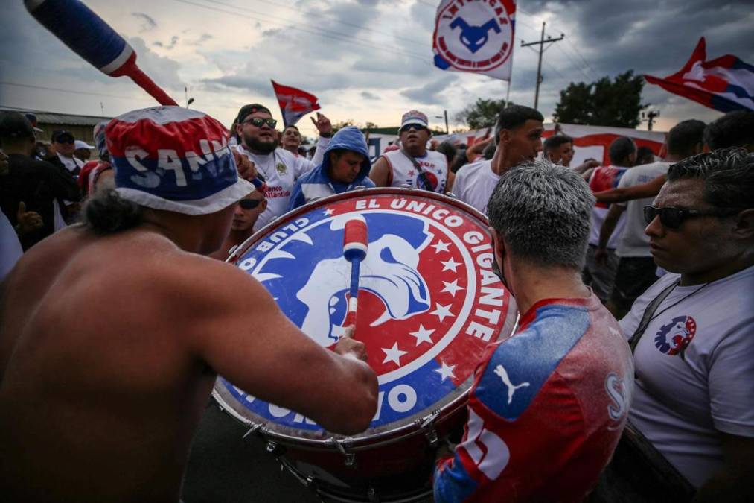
Q: What's the camera's distance to the drum rim located at [409, 425]?
A: 916 mm
Q: What is the true 3D distance from the man wearing white shirt and sunglasses located at [275, 156] to the black sunglasses located at [682, 214]?
A: 1872 mm
Q: I'm curious how long the black sunglasses located at [682, 214] is.
A: 223 mm
Q: Which is closer: the black sunglasses located at [682, 214], the man wearing white shirt and sunglasses located at [275, 156]?
A: the black sunglasses
